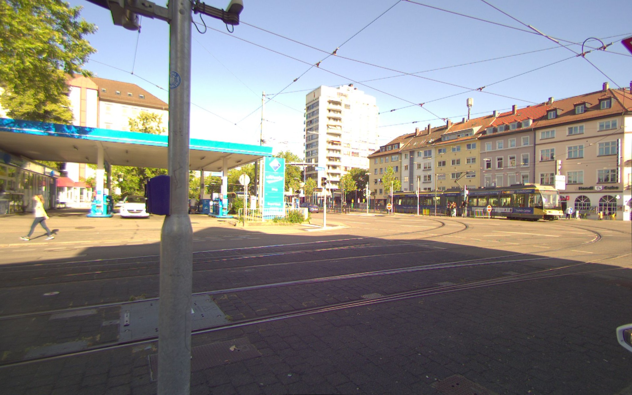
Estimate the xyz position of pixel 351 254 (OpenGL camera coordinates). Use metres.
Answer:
(0.84, -1.32, -8.20)

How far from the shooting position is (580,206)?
49158 mm

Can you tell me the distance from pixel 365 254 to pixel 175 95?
7010 millimetres

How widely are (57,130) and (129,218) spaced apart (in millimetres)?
5840

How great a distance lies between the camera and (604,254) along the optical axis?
882 cm

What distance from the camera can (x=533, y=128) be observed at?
55.0 meters

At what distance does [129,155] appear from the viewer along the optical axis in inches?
1079

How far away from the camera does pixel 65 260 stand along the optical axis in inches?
274

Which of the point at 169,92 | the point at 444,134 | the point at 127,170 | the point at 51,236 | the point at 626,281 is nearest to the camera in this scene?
the point at 169,92

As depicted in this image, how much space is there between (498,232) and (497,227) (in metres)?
3.39

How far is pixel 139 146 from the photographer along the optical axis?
2222 cm

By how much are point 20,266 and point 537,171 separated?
64.5 meters

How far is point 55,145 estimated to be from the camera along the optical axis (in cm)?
2267

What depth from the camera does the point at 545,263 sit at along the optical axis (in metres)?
7.56

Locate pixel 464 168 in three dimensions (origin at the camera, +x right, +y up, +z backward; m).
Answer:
(29.75, 6.20, -66.06)

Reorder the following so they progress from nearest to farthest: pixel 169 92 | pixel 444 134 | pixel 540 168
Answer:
1. pixel 169 92
2. pixel 540 168
3. pixel 444 134

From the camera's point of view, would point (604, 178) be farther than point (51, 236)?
Yes

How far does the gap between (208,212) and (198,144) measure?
278 inches

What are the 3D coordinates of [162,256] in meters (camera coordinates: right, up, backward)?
(-3.66, -1.27, -7.62)

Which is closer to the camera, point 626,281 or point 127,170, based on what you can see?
point 626,281

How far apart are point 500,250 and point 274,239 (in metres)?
7.02

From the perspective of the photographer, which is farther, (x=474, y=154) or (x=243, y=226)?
(x=474, y=154)

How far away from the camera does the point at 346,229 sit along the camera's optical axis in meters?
16.0
